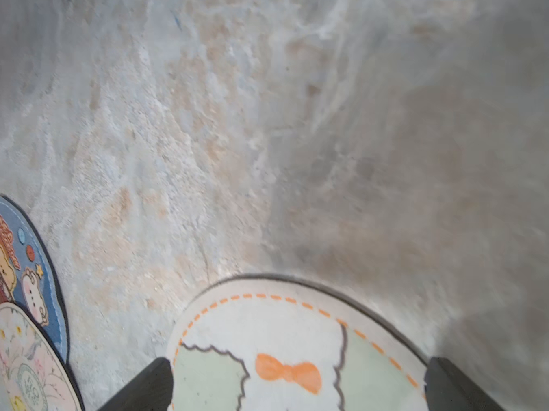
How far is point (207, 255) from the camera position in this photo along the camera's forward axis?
149 mm

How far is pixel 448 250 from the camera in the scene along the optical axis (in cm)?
8.8

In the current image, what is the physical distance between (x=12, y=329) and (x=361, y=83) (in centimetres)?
40.0

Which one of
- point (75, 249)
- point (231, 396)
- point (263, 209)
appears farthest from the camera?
point (75, 249)

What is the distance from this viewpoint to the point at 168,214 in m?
0.16

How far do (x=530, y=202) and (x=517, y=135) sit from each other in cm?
1.9

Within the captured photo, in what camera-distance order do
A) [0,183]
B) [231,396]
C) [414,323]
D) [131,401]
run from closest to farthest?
[131,401] → [414,323] → [231,396] → [0,183]

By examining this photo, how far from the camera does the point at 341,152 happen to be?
0.10 metres

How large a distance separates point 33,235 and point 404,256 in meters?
0.30

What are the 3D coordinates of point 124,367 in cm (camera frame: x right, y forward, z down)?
(-10.9, 21.1, 11.1)

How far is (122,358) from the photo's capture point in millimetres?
211

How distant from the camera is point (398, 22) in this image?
3.43 inches

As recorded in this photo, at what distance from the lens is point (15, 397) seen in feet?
1.15

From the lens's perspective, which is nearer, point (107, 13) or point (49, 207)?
point (107, 13)

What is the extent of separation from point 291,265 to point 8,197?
29.2 centimetres

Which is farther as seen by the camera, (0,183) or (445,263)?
(0,183)

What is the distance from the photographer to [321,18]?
0.10 meters

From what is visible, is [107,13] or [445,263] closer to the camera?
[445,263]

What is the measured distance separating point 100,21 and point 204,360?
7.50 inches

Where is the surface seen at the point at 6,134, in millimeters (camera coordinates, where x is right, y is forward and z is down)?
(-224, 254, -56)

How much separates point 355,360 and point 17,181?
0.30m

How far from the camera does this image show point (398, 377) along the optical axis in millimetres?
102

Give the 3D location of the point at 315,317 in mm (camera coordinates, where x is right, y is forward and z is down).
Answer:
(19, 119, 46)
